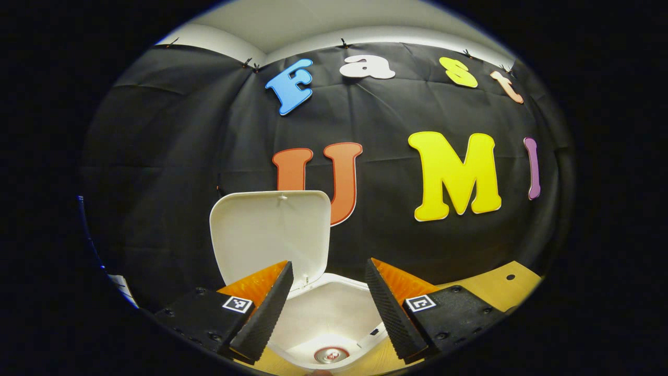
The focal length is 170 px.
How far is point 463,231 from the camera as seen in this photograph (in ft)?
1.28

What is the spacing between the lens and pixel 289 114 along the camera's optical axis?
1.844ft

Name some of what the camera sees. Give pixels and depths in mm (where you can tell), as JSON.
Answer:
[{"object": "lid", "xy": [272, 235], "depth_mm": 188}, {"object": "bin", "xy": [334, 314]}, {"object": "pop can", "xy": [330, 355]}]

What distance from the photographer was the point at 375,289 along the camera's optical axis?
4.07 inches

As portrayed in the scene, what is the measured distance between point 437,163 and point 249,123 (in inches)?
27.50

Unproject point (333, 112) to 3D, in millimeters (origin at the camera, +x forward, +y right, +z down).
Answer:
(527, 0, -318)

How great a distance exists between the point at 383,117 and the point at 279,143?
0.37 meters

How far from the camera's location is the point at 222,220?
134 mm

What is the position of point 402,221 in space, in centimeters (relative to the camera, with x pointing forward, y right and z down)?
(45.0, 19.9, 9.7)

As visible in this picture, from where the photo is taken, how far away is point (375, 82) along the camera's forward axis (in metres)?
0.49

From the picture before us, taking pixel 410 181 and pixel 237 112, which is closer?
pixel 410 181

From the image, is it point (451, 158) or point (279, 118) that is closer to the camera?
point (451, 158)

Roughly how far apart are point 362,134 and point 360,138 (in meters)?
0.01

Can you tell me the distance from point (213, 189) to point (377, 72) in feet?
2.69

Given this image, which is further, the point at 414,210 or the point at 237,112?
the point at 237,112

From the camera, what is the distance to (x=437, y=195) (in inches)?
16.49

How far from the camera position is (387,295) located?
80 mm

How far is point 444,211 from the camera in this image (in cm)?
41.1
